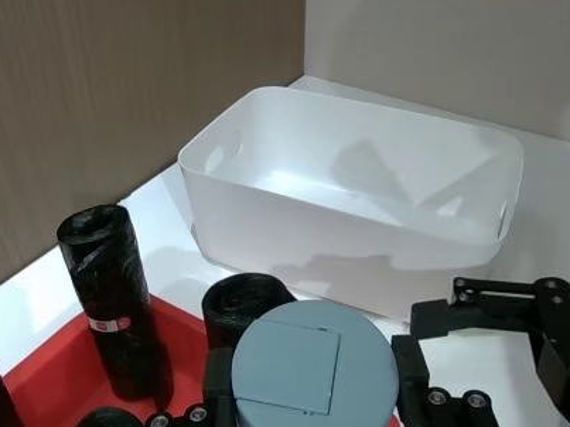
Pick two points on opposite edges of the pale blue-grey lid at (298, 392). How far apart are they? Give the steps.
True span ≈ 4.9 cm
Edges: (236, 400), (398, 380)
Apparent span = √((398 - 236)² + (400 - 380)²) = 163 px
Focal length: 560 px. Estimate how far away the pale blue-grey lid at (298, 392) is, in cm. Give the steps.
Depth = focal length · true span / apparent span = 560 · 4.9 / 163 = 16.8 cm
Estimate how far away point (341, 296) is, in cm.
50.6
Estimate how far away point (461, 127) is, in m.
0.576
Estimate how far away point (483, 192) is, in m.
0.601
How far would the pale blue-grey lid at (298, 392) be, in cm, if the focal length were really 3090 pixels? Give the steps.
Depth = focal length · true span / apparent span = 3090 · 4.9 / 163 = 92.9 cm
